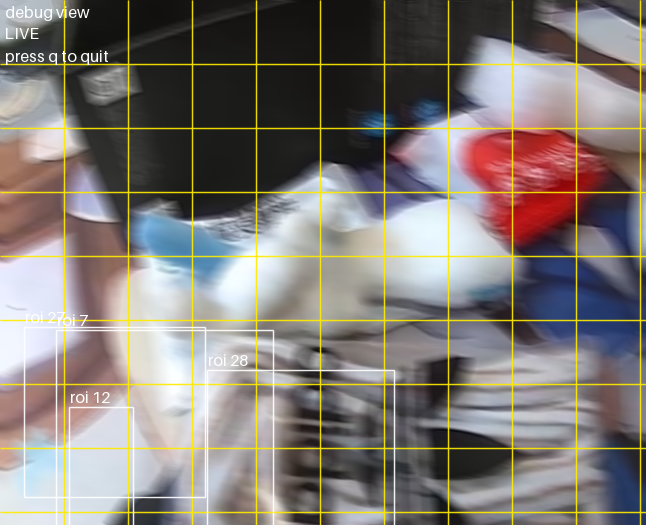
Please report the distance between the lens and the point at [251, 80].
6.4 inches.

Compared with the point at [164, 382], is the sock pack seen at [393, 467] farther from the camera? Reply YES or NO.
NO.

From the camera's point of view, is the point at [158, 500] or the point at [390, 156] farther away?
The point at [390, 156].

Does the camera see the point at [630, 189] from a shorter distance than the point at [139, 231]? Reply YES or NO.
NO.

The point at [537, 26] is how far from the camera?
7.4 inches.

